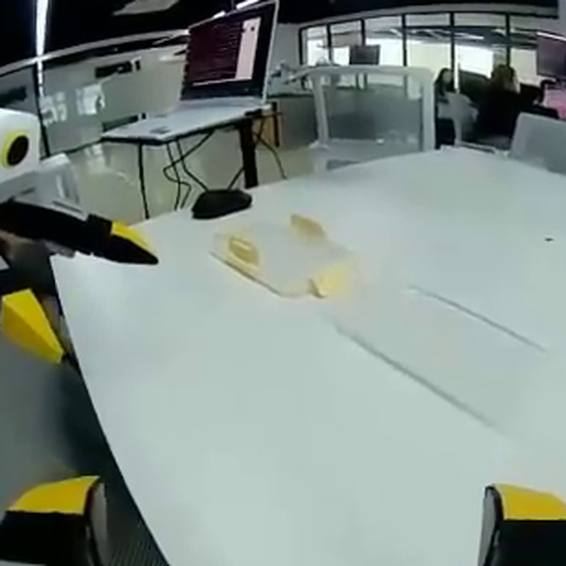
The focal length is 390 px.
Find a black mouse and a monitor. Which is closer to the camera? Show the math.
Black mouse: pixel (214, 204), depth ≈ 59.3 cm
Monitor: pixel (230, 48), depth ≈ 73.2 cm
Compare the depths: 59.3 < 73.2
Closer: black mouse
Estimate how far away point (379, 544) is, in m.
0.170
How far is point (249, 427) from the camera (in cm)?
24.8
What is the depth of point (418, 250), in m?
0.446
